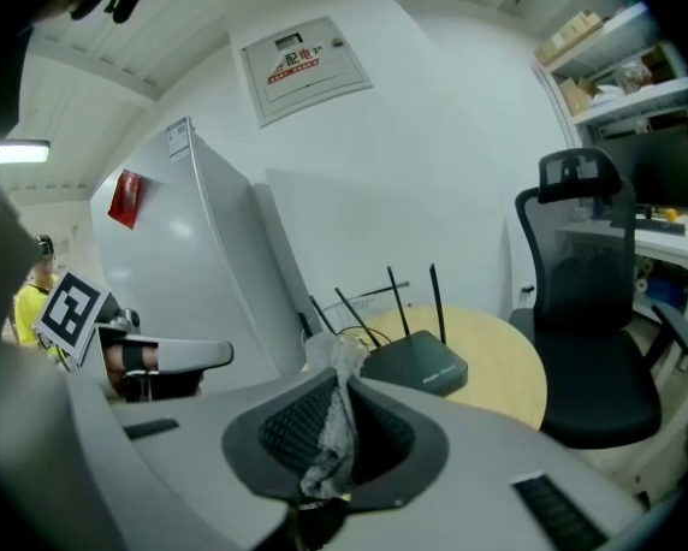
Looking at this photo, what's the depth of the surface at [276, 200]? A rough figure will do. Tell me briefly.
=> The estimated depth of the surface at [276, 200] from the camera is 0.67 m.
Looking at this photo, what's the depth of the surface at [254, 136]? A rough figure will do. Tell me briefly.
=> The estimated depth of the surface at [254, 136] from the camera is 0.60 m.
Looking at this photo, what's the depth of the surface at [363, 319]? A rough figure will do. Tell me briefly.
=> The estimated depth of the surface at [363, 319] from the camera is 0.74 m.
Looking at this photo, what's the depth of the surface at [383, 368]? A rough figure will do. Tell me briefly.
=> The estimated depth of the surface at [383, 368] from the camera is 0.36 m.
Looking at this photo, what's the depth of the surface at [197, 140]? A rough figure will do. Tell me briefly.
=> The estimated depth of the surface at [197, 140] from the camera is 0.37 m.
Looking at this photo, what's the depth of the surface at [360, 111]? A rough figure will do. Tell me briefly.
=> The estimated depth of the surface at [360, 111] from the camera is 0.56 m.
